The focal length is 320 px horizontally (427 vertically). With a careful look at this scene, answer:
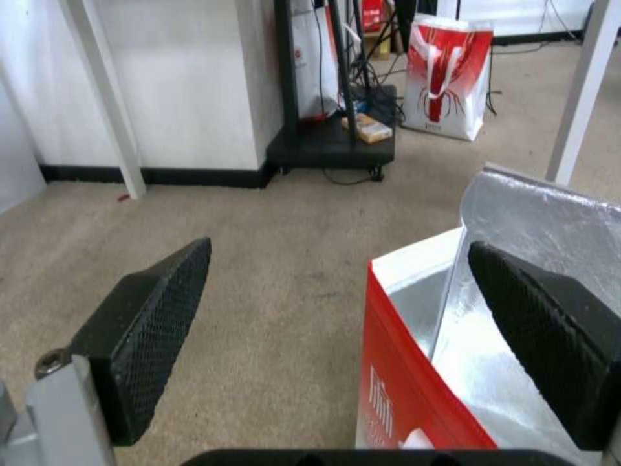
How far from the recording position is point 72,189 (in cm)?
112.5

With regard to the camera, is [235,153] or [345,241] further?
[235,153]

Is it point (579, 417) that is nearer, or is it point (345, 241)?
point (579, 417)

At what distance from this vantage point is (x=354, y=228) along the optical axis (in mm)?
807

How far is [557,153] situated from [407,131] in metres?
0.601

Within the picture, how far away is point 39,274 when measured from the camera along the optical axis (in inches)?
31.08

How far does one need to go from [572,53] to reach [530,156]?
1.551m

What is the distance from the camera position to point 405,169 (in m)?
1.022

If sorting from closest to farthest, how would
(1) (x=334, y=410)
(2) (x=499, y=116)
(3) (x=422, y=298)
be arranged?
(3) (x=422, y=298)
(1) (x=334, y=410)
(2) (x=499, y=116)

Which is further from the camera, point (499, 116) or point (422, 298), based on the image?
point (499, 116)

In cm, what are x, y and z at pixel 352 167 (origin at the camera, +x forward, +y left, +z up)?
(103.5, -13.2, 16.4)

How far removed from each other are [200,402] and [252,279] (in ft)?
0.798

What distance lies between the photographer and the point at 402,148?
114.1 cm

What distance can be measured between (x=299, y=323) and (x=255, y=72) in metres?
0.601

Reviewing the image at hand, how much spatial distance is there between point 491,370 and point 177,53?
3.066 ft

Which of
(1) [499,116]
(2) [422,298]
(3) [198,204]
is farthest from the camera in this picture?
(1) [499,116]

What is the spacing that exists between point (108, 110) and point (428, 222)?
0.936 meters

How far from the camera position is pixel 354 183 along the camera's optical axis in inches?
38.71

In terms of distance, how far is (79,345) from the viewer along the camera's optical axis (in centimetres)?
6.9

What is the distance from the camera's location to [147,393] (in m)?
0.077

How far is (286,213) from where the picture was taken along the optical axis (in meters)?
0.883

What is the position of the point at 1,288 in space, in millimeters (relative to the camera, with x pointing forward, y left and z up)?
(761, 760, -99)

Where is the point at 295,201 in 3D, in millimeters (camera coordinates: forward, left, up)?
(932, 51, 73)
